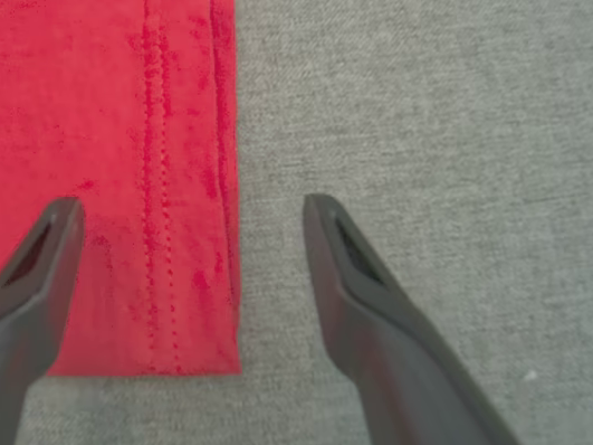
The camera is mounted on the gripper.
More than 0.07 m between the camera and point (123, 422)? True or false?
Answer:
True
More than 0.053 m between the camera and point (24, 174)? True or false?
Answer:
True
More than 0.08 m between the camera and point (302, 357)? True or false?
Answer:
True
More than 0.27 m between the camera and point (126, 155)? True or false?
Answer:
False
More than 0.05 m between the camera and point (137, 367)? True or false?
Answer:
True
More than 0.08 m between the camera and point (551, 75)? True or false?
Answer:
True
